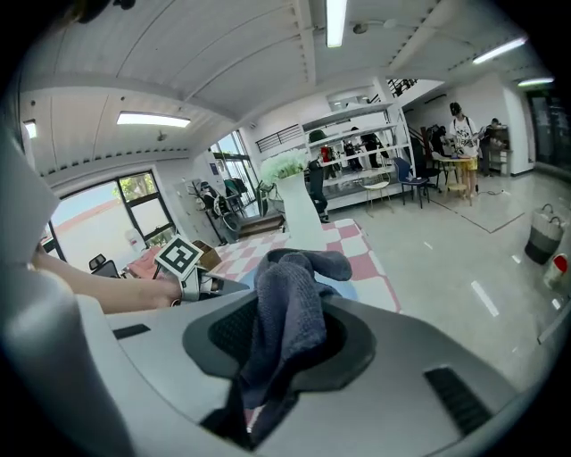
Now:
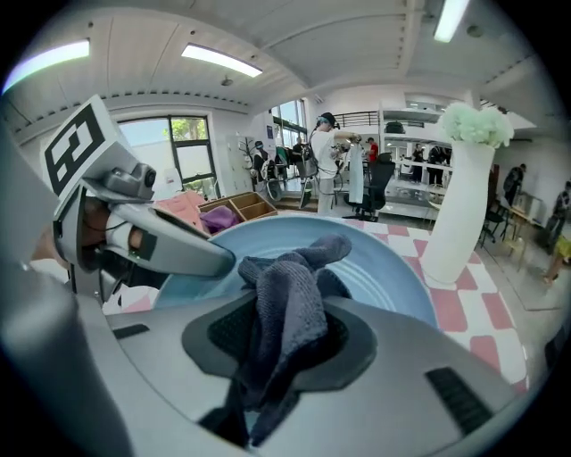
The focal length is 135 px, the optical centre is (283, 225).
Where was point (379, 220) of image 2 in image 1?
[330, 218]
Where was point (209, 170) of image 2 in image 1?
[166, 221]
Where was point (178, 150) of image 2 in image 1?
[133, 209]
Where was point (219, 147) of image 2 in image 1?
[170, 197]
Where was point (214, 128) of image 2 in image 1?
[161, 179]
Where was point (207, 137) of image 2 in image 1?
[156, 190]
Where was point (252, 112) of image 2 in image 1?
[192, 156]
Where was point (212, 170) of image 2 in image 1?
[170, 220]
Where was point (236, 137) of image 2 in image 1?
[183, 184]
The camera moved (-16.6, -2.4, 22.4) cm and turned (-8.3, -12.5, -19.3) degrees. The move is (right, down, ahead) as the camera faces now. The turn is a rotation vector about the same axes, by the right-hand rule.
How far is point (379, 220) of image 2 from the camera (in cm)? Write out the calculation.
In image 1: (330, 218)
Lens distortion: too large to triangulate
Depth by eye: about 209.6 cm
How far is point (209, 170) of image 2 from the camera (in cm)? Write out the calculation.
In image 1: (166, 221)
Lens distortion: too large to triangulate
Depth by eye: about 297.3 cm
